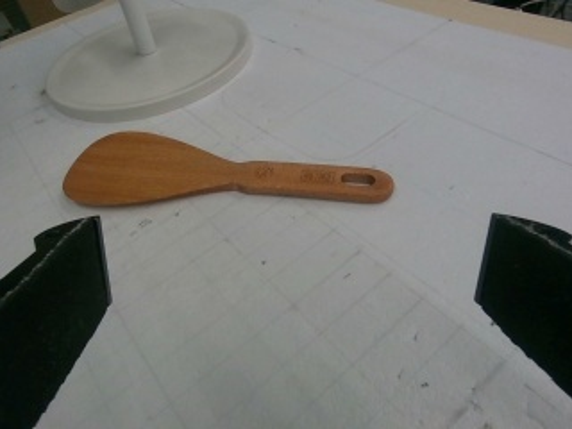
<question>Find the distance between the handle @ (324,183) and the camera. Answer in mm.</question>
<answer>233 mm</answer>
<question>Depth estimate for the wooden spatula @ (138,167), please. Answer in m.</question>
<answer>0.273 m</answer>
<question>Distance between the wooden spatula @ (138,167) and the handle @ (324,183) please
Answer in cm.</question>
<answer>13.0 cm</answer>
